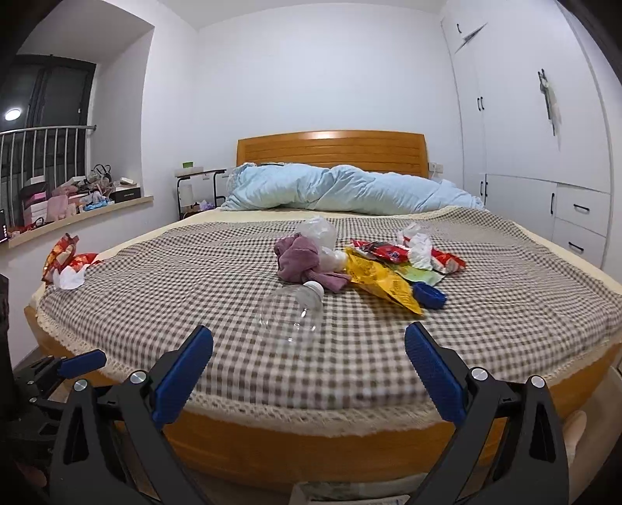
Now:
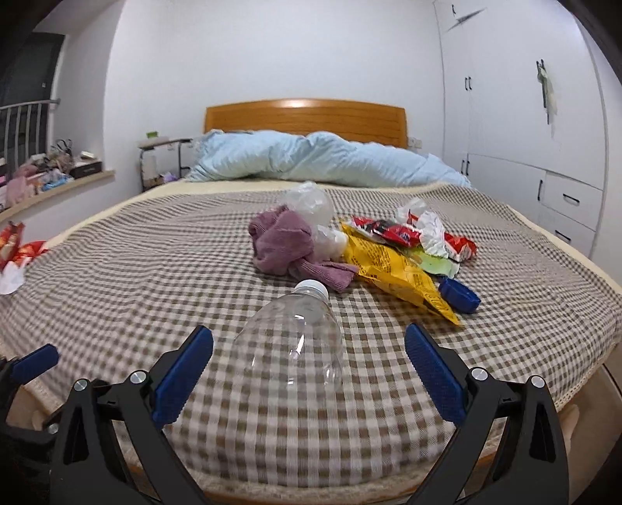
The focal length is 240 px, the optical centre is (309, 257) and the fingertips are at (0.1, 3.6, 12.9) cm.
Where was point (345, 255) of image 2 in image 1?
[346, 269]
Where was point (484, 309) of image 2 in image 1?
[452, 307]
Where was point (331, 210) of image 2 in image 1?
[335, 235]
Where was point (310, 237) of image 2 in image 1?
[317, 255]
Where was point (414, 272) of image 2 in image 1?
[394, 279]
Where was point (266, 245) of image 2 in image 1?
[285, 260]
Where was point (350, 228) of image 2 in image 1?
[351, 249]
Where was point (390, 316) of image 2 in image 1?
[368, 308]
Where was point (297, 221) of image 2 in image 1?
[307, 243]
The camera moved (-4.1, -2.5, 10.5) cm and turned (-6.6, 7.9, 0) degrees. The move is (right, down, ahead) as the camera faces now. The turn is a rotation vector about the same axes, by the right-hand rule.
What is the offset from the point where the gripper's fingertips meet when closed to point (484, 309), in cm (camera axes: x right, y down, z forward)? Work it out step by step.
Same point in image 1: (452, 307)
Lens distortion: too large to triangulate
Estimated depth ≈ 21.9 cm
Right of the camera ≈ 20.3 cm
Down from the camera ≈ 6.0 cm
From the fingertips = (right, down, depth) - fingertips = (20.3, 6.0, 21.9) - (0.1, 3.6, 12.9) = (20.2, 2.4, 9.0) cm
Between the fingers? no
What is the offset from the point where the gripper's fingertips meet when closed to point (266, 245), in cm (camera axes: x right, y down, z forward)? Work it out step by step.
Same point in image 1: (285, 260)
Lens distortion: small
Without the rotation = (285, 260) rotated by (6.6, -7.9, 0) degrees = (251, 232)
Parallax in x = 251 - 266 = -15 px
Pixels from centre = 251 - 309 = -58 px
Depth = (focal length × move right - pixels from centre × move ahead) / parallax = (240 × (-4.1) - (-58) × 10.5) / (-15) = (-984 - (-609)) / (-15) = -375 / (-15) = 25.0 cm
Right of the camera = (x - centre x) × depth / focal length = (266 - 309) × 25.0 / 240 = -4.5 cm
Down from the camera = (y - centre y) × depth / focal length = (245 - 257) × 25.0 / 240 = -1.2 cm
From the fingertips = (right, down, depth) - fingertips = (-4.5, -1.2, 25.0) - (0.1, 3.6, 12.9) = (-4.6, -4.8, 12.1) cm
Between the fingers? no
